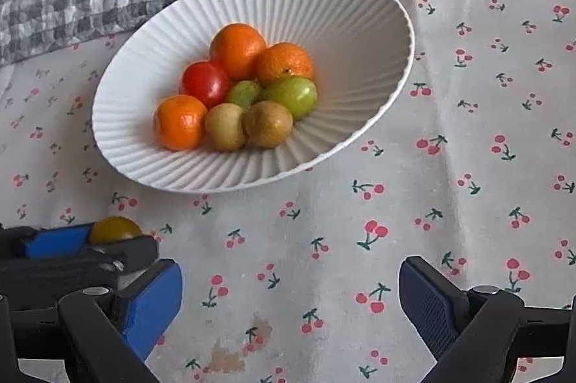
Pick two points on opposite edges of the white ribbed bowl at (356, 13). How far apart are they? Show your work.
True span ≈ 21.3 cm
Edges: (102, 154), (402, 5)
Span in the image = √((402 - 102)² + (154 - 5)²) = 335 px
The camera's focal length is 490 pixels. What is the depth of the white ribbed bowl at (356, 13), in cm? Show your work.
Depth = focal length · true span / span in the image = 490 · 21.3 / 335 = 31.2 cm
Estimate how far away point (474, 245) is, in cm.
23.2
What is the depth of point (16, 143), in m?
0.376
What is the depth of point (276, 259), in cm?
25.5
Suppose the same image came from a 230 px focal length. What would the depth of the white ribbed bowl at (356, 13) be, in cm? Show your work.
Depth = focal length · true span / span in the image = 230 · 21.3 / 335 = 14.6 cm
